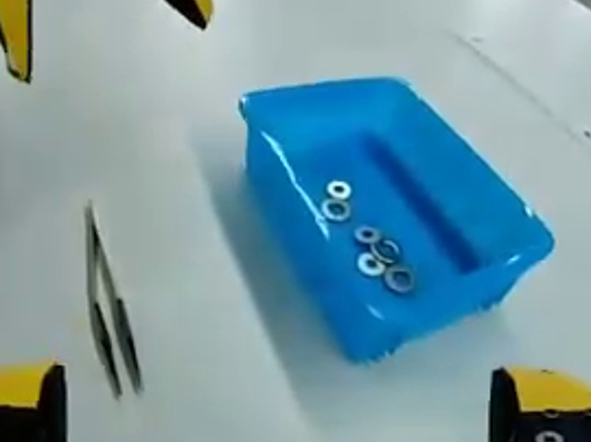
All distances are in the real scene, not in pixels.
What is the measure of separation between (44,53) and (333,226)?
1.073 ft

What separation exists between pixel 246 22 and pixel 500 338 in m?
0.402

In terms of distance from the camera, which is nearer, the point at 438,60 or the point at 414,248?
the point at 414,248

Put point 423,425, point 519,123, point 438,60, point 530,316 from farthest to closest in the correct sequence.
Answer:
1. point 438,60
2. point 519,123
3. point 530,316
4. point 423,425

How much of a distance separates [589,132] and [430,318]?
1.212ft

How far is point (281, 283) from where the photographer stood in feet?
0.810

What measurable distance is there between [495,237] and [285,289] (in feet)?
0.408

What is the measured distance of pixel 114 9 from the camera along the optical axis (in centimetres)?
46.2

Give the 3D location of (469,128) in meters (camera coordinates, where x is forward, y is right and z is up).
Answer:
(0.382, 0.154, 0.079)

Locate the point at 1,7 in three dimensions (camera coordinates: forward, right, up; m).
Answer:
(0.187, -0.154, 0.106)

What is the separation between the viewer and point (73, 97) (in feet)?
1.101

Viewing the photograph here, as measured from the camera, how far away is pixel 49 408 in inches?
4.66

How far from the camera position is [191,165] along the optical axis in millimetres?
300

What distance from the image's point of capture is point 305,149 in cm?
31.7

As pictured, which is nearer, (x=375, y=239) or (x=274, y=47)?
(x=375, y=239)

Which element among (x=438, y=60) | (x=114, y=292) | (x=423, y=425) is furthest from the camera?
(x=438, y=60)

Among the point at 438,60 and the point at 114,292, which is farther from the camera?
the point at 438,60

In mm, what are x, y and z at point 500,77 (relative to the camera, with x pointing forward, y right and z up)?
(468, 232, 156)

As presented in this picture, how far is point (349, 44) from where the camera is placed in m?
0.462

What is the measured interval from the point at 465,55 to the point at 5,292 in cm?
50.8

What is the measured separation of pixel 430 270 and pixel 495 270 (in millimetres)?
63

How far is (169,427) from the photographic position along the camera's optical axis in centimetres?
18.4

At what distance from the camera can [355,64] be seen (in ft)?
1.414
